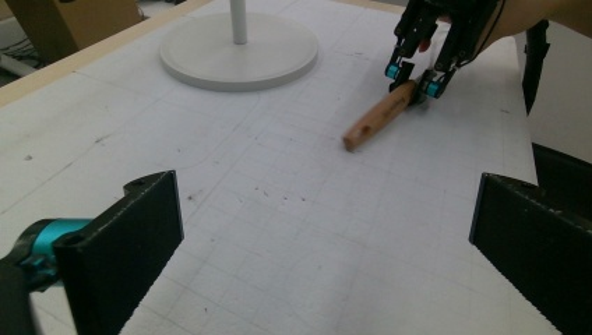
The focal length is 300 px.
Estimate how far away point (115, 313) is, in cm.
6.5
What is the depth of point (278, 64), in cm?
37.3
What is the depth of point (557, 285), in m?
0.062
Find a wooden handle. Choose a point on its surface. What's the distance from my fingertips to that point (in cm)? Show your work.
Where the fingertips would meet: at (321, 187), depth ~ 11.4 cm
Wooden handle: at (386, 110), depth ~ 30.2 cm
Forward = object depth - fingertip depth = 30.2 - 11.4 = 18.8 cm
Right of the fingertips ~ 8.0 cm
Down from the fingertips ~ -6.4 cm
Total distance = sqrt(forward**2 + right**2 + down**2) = sqrt(18.8**2 + 8.0**2 + (-6.4)**2) = 21.4 cm
